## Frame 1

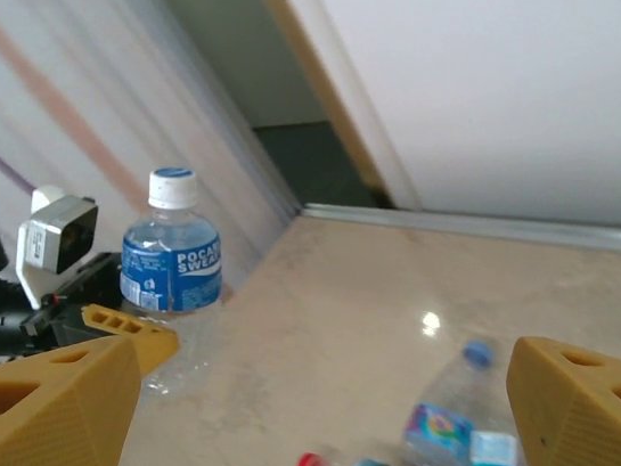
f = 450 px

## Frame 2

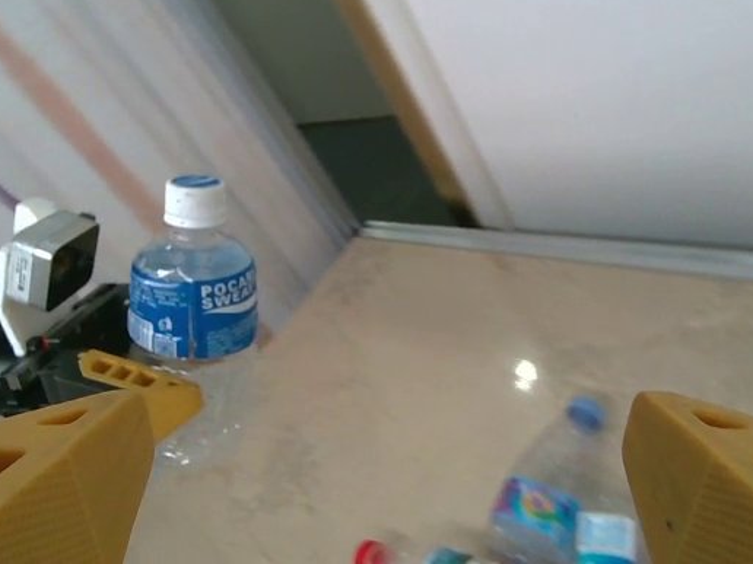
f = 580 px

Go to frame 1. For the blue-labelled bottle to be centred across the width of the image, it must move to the right.
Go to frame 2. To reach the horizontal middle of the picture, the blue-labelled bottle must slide right.
